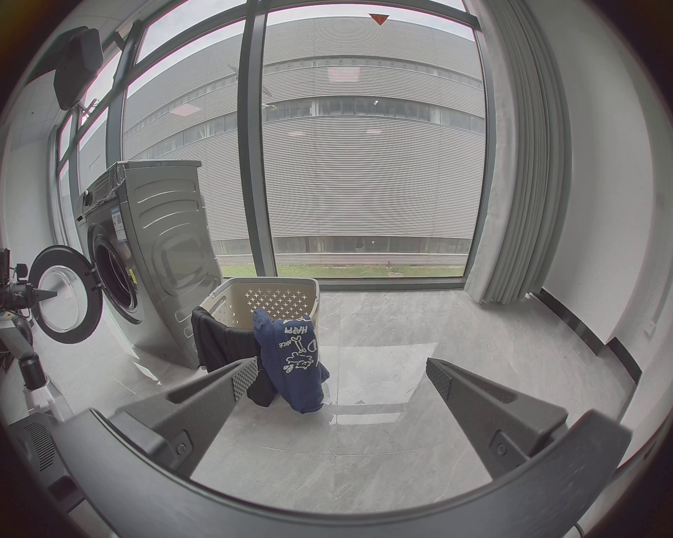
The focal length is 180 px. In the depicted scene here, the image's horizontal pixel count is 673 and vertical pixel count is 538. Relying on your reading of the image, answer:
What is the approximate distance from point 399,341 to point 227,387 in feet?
2.84

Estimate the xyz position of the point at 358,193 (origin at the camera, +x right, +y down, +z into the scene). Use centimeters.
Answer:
(12.6, -44.7, 103.8)

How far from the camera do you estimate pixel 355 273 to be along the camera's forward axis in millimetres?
1270

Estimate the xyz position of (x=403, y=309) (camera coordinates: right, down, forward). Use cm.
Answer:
(39.3, 24.5, 102.9)

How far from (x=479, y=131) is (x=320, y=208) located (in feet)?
3.90

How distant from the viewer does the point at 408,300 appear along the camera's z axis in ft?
3.61

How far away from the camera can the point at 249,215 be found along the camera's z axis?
94.7 centimetres

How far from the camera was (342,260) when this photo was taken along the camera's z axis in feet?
4.03

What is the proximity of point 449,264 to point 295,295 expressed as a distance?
114.9 centimetres

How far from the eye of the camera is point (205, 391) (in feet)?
0.18

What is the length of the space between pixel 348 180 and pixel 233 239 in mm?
859

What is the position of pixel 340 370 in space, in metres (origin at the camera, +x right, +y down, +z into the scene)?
(0.010, 0.413, 0.677)

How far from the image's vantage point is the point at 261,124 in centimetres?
84.5

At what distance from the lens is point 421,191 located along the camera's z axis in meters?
1.02

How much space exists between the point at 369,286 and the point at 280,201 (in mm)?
803

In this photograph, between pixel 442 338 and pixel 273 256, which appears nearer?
pixel 442 338

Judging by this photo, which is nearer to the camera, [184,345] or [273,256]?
[184,345]

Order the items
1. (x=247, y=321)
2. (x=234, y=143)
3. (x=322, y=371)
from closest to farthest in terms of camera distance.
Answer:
(x=322, y=371)
(x=247, y=321)
(x=234, y=143)

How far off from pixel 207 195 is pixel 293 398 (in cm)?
128.3

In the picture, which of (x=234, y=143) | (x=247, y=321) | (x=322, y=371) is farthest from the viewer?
(x=234, y=143)

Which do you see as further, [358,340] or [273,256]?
[273,256]

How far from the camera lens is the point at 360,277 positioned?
1.28m

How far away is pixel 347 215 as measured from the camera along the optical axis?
3.608ft
